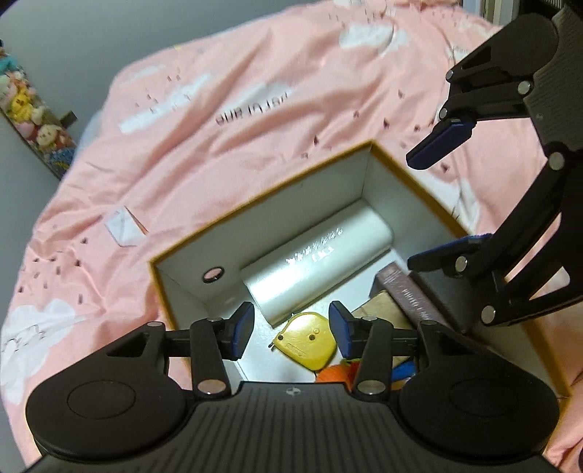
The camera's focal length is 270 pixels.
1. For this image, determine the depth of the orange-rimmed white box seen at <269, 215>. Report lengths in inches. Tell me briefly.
The depth is 8.5 inches.
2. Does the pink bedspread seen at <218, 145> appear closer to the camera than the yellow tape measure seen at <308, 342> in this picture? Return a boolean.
False
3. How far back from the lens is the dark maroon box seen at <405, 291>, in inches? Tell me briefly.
I'd estimate 8.1 inches.
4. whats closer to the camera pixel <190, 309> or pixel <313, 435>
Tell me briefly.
pixel <313, 435>
